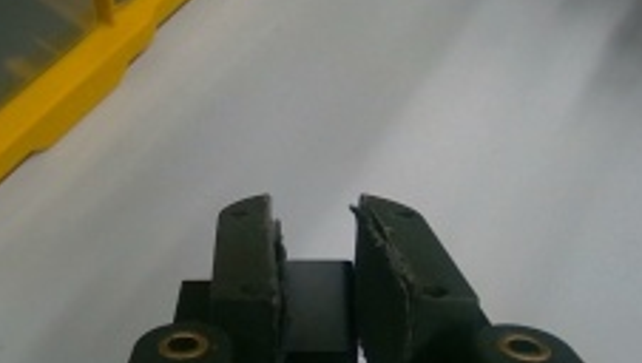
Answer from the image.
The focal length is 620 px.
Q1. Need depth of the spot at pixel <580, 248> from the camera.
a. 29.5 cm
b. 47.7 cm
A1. a. 29.5 cm

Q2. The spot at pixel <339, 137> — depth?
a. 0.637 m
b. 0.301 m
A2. b. 0.301 m

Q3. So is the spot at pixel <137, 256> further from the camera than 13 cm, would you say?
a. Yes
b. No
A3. a. Yes

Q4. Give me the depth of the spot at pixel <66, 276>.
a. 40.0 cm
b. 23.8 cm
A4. b. 23.8 cm

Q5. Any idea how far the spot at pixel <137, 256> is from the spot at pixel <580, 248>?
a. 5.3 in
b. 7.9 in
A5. b. 7.9 in

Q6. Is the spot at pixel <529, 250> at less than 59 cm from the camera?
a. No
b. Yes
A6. b. Yes

